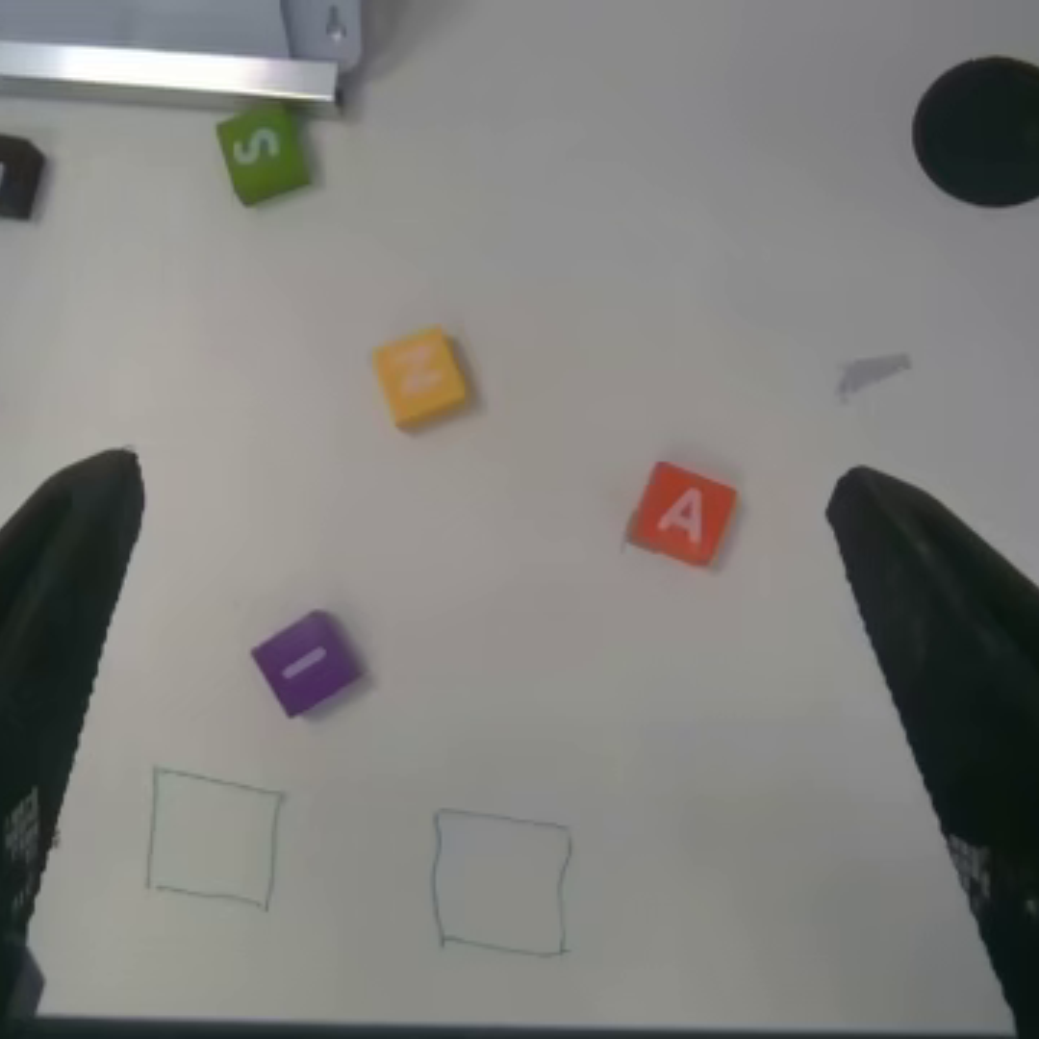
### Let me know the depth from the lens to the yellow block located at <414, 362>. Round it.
Close to 14 inches.

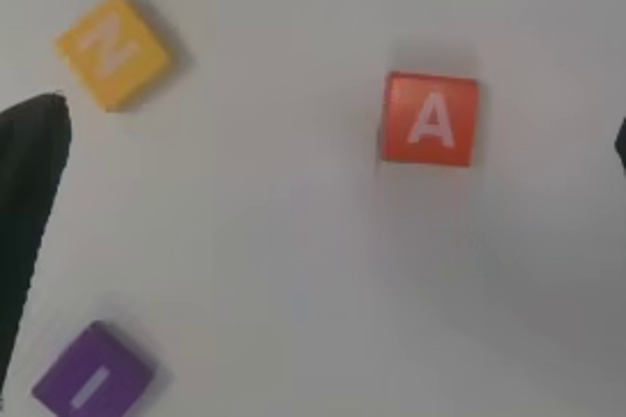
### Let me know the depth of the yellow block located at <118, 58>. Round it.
Close to 10 inches.

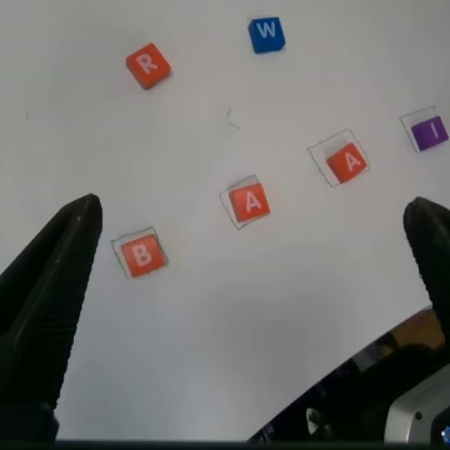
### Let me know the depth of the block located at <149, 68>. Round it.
Close to 14 inches.

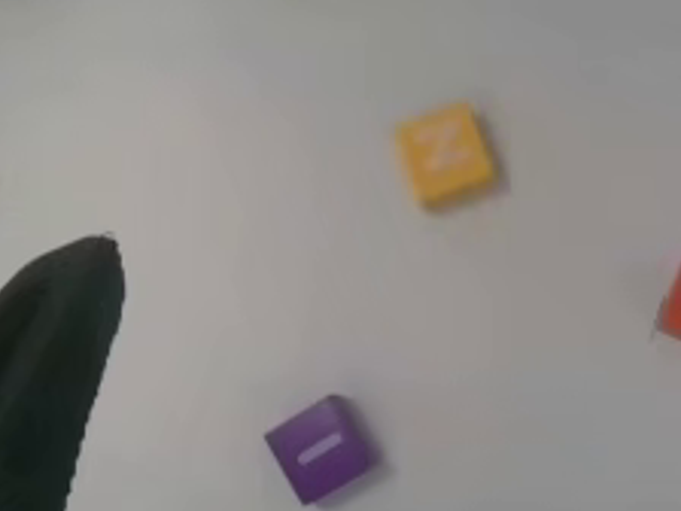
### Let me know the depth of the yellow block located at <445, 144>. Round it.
Close to 14 inches.

